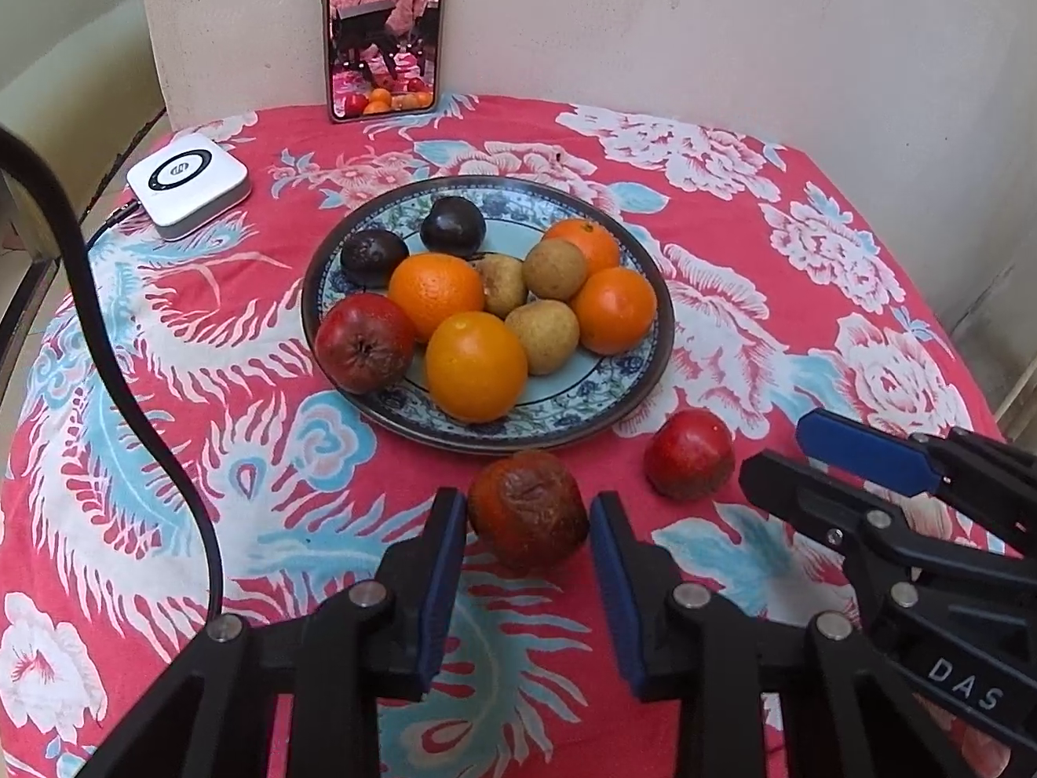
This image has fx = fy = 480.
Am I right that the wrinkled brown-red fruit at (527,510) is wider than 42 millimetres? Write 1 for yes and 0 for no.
0
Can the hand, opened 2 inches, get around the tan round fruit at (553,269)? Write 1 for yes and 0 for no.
1
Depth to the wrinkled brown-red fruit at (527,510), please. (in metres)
0.113
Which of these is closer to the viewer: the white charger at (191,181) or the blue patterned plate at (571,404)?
blue patterned plate
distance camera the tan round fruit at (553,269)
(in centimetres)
16.6
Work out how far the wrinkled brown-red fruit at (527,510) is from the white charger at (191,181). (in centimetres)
24.6
